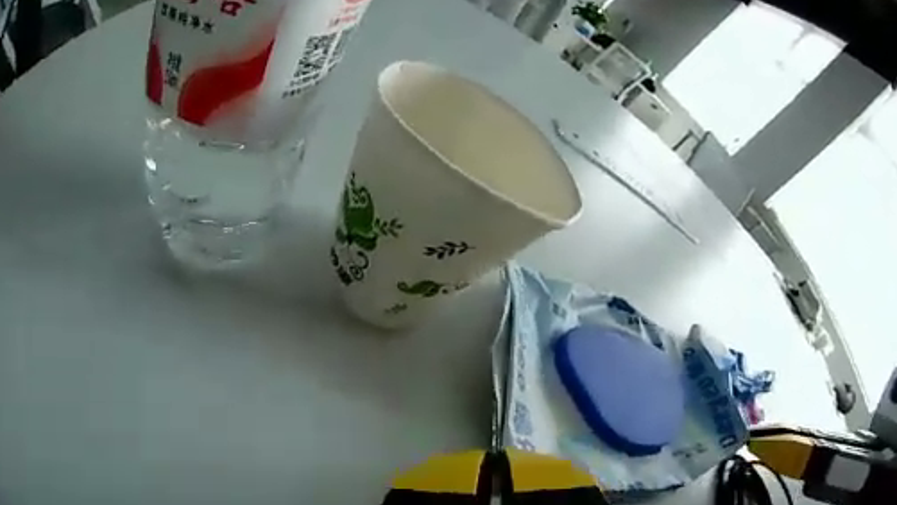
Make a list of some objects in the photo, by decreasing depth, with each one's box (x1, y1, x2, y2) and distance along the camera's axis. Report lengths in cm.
1. green potted plant: [571, 2, 609, 34], 287.3 cm
2. blue oval lid: [551, 326, 686, 457], 18.3 cm
3. blue and white packet: [494, 263, 748, 498], 15.3 cm
4. white paper cup: [331, 61, 582, 328], 8.5 cm

